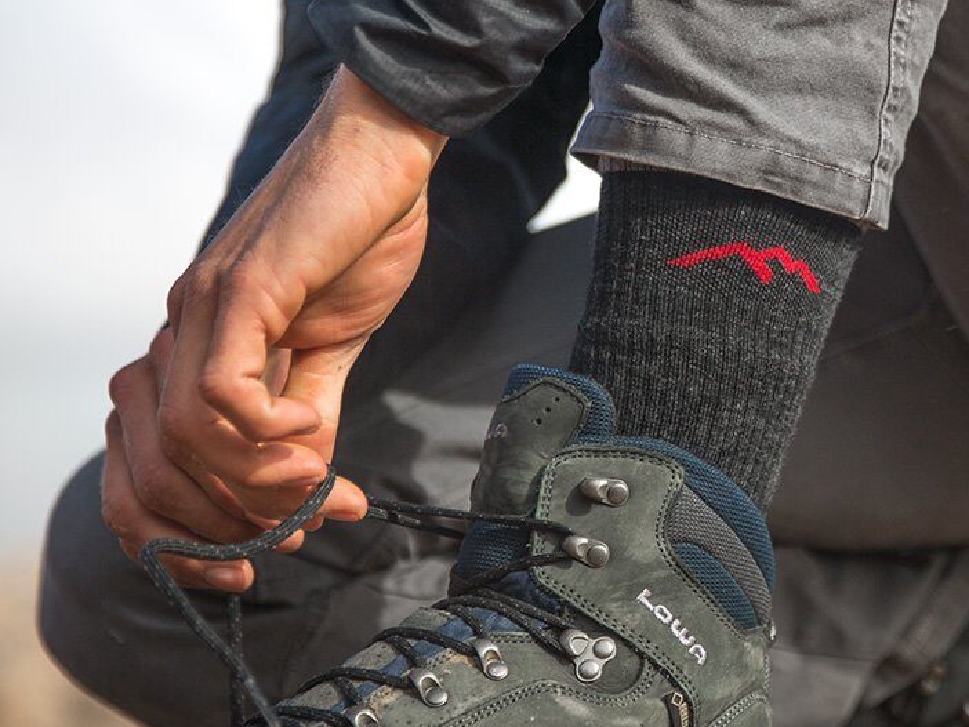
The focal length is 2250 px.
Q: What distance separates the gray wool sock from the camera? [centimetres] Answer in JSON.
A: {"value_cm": 92.8}
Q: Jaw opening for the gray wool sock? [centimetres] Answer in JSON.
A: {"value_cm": 11.0}
